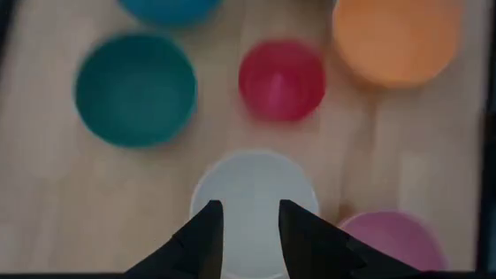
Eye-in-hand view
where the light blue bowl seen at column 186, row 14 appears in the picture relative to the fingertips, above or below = Above
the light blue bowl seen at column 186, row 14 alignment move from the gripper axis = Left 3in, up 4in
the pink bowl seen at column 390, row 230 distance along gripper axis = 9in
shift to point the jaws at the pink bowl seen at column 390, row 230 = Right 8in, down 6in
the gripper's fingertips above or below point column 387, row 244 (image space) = Above
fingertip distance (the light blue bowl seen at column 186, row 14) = 13in
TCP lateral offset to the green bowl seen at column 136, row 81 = Left 6in
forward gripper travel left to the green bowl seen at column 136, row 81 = 13in
